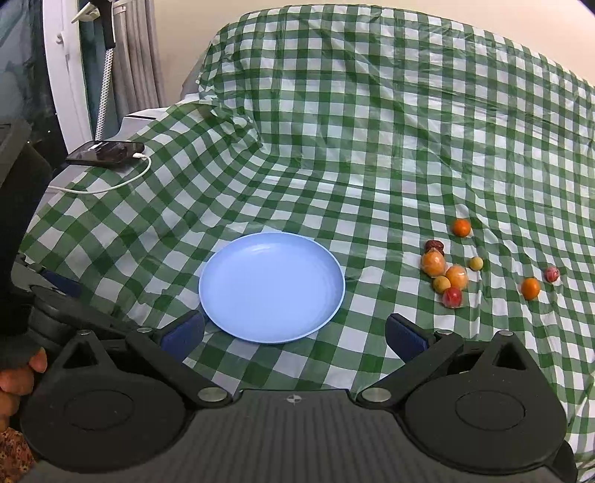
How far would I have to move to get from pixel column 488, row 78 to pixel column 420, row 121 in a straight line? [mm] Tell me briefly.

I get 230 millimeters.

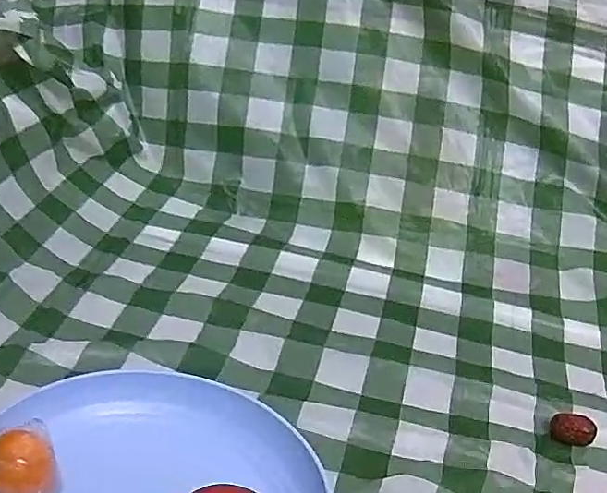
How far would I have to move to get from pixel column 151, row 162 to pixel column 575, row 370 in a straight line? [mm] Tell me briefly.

I get 433 millimeters.

